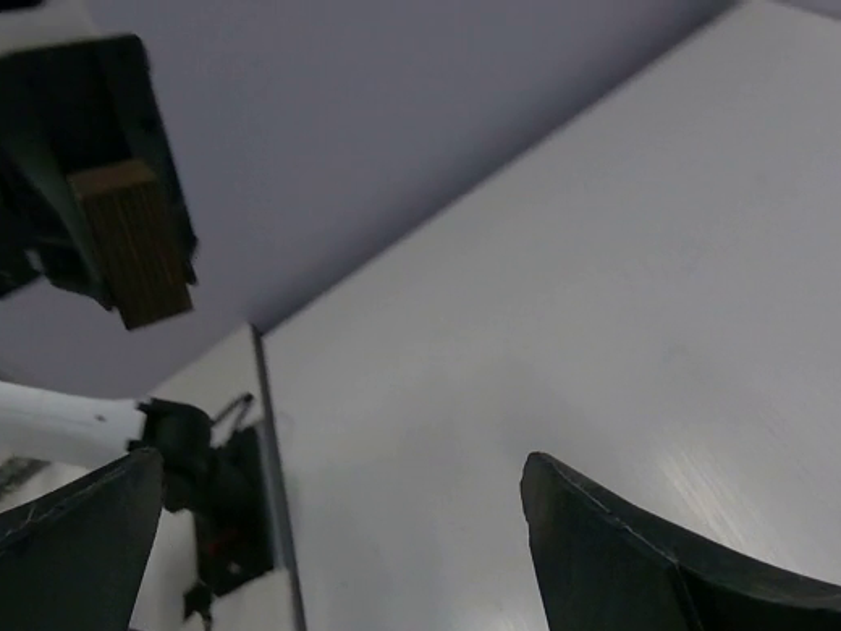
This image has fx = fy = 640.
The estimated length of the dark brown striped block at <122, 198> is 2.6 in.
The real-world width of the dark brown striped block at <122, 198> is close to 1.3 in.
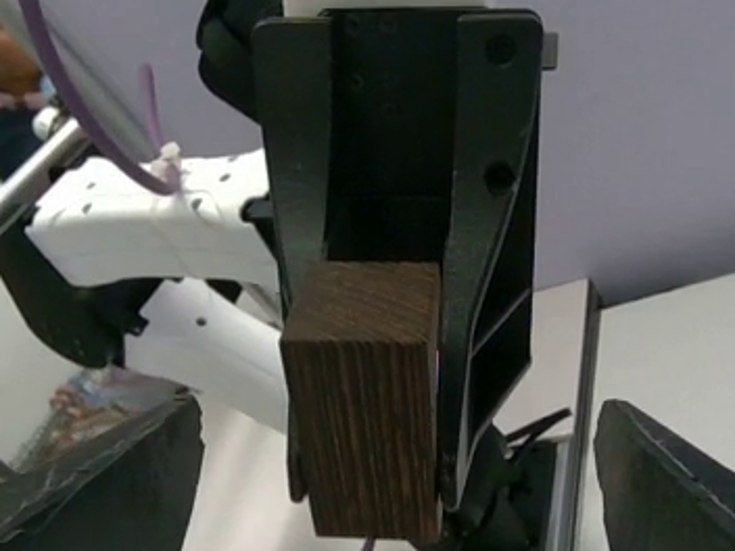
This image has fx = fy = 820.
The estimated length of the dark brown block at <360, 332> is 2.5 in.
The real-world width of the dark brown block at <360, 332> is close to 1.2 in.
